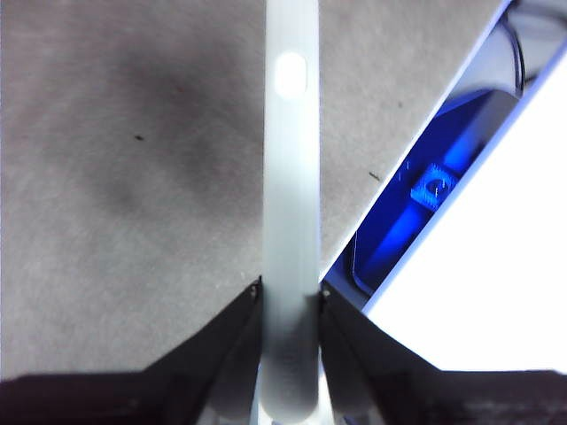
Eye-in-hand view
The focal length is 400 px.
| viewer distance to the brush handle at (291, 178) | 115 mm. |
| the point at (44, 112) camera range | 275 mm. |
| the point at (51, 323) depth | 280 mm. |
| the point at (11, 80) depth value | 276 mm. |
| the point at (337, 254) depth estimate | 264 mm. |
